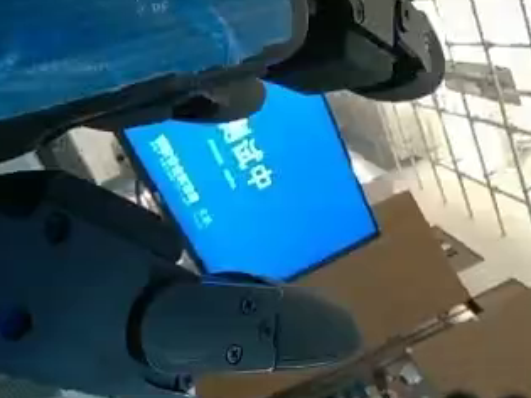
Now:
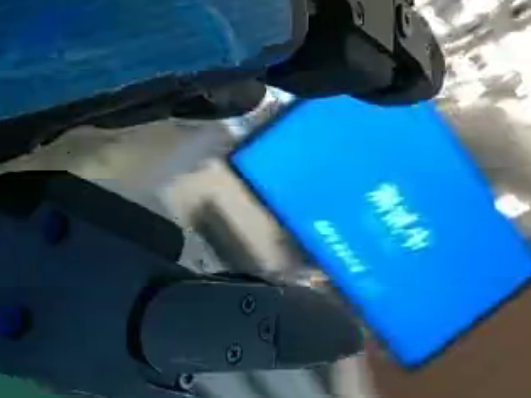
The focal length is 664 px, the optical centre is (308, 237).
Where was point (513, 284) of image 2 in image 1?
[349, 241]
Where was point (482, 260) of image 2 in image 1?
[324, 212]
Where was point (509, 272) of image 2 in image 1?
[348, 228]
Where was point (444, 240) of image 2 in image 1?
[289, 184]
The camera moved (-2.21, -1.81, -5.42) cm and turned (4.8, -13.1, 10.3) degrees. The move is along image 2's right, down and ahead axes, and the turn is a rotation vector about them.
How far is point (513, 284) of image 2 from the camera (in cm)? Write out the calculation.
In image 1: (349, 241)
Lens distortion: small
With the camera's turn undone = (349, 241) rotated by (-4.8, 13.1, -10.3) degrees = (511, 276)
Parallax in y = 276 − 284 = -8 px, too small to triangulate
Depth ≈ 128.6 cm
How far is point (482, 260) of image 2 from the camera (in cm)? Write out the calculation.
In image 1: (324, 212)
Lens distortion: small
With the camera's turn undone = (324, 212) rotated by (-4.8, 13.1, -10.3) degrees = (479, 251)
Parallax in y = 251 − 260 = -9 px, too small to triangulate
Depth ≈ 127.0 cm
